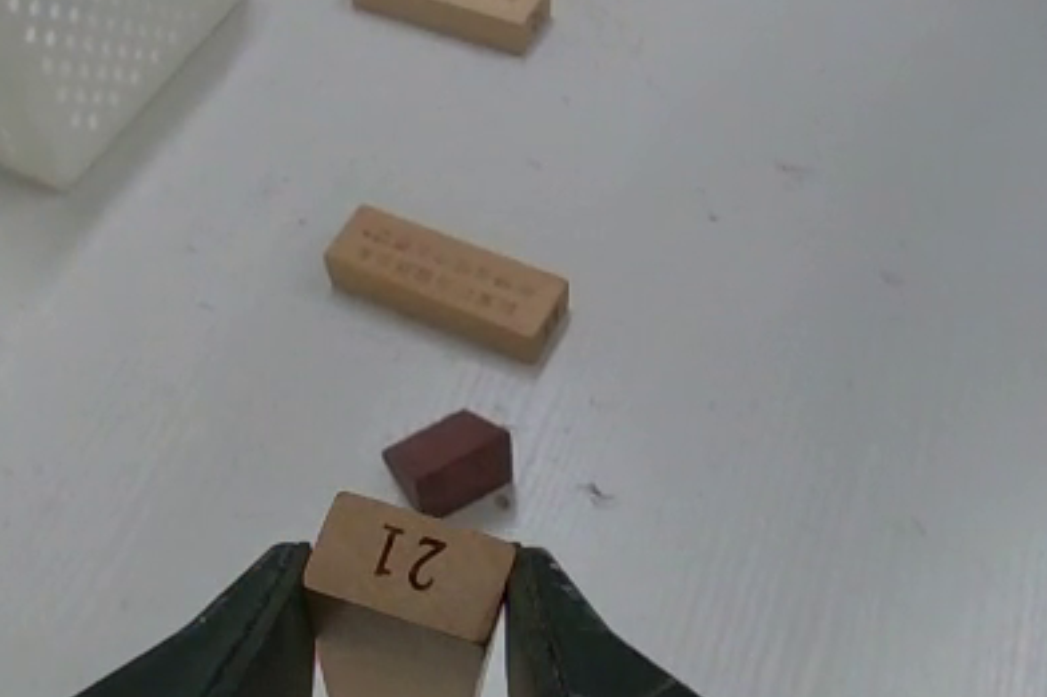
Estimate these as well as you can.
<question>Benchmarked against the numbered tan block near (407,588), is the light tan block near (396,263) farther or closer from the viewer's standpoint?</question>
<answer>farther</answer>
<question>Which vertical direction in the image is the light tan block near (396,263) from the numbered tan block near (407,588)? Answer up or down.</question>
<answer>up</answer>
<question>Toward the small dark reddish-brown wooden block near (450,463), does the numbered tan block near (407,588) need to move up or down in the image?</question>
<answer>up</answer>
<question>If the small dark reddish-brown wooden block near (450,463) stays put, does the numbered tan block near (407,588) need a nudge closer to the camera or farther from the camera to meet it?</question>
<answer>farther</answer>
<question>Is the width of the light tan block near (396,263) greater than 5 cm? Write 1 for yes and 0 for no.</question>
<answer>0</answer>
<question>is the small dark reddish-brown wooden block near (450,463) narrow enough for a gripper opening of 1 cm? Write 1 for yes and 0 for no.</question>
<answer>0</answer>
